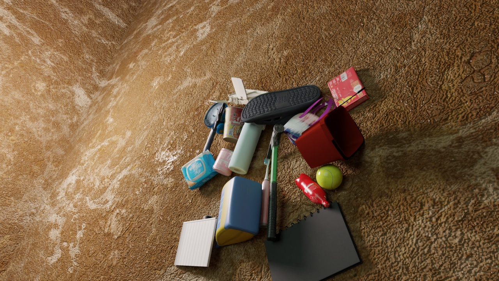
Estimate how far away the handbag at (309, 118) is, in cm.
105.5
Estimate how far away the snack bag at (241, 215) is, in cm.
106.0
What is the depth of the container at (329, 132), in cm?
88.6
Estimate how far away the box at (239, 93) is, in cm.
127.4
